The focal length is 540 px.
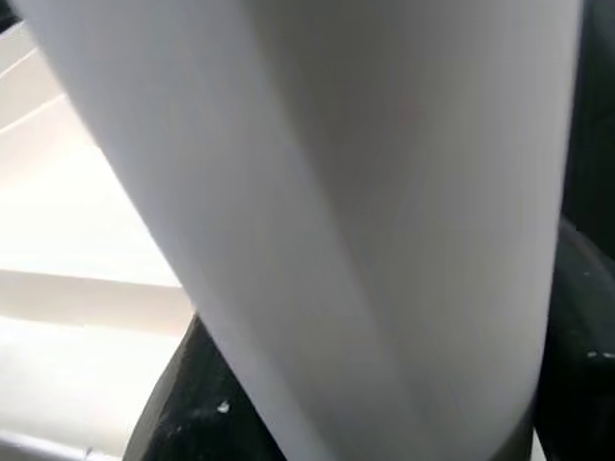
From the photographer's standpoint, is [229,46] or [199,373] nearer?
[229,46]

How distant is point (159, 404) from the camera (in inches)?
2.57

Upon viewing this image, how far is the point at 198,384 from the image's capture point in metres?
0.06

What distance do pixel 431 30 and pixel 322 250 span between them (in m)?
0.02

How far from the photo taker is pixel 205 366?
0.07m

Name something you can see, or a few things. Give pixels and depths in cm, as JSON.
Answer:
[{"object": "leg", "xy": [354, 157], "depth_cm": 4.9}]

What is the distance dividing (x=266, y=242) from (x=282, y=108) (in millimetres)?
15

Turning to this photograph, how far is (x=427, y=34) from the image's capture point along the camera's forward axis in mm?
44

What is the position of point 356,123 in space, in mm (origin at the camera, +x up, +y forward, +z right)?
(9, 47, 4)

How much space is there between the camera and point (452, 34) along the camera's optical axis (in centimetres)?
4.5

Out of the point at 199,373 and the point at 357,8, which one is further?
the point at 199,373

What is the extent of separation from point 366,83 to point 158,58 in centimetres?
1.8

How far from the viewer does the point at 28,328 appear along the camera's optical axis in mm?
221

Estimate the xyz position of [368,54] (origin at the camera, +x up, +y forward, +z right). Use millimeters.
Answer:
(15, 44, 5)

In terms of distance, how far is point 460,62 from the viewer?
0.153 feet

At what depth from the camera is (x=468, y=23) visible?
45 millimetres
